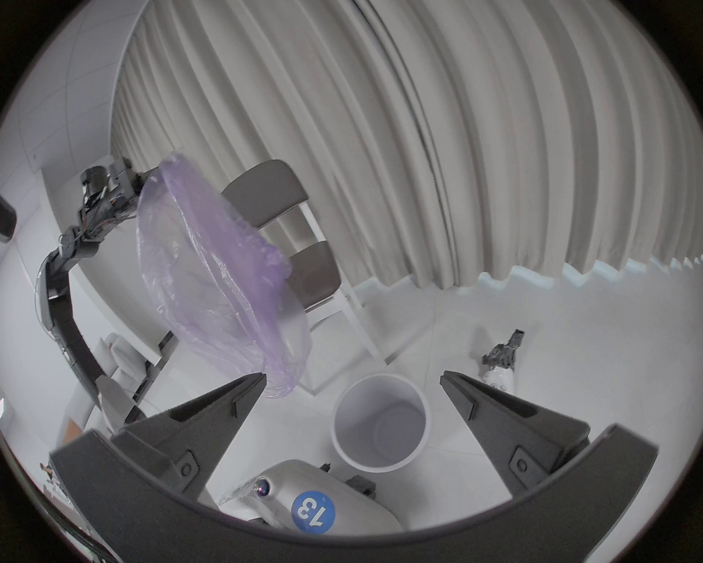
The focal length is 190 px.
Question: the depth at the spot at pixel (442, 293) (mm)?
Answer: 845 millimeters

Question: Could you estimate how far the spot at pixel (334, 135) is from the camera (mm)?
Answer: 616 millimeters

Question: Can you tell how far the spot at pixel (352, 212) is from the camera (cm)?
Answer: 79.8 centimeters

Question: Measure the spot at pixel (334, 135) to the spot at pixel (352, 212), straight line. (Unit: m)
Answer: 0.323 meters

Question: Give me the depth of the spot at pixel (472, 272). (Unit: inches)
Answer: 28.7 inches

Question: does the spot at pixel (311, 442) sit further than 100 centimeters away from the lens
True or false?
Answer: false

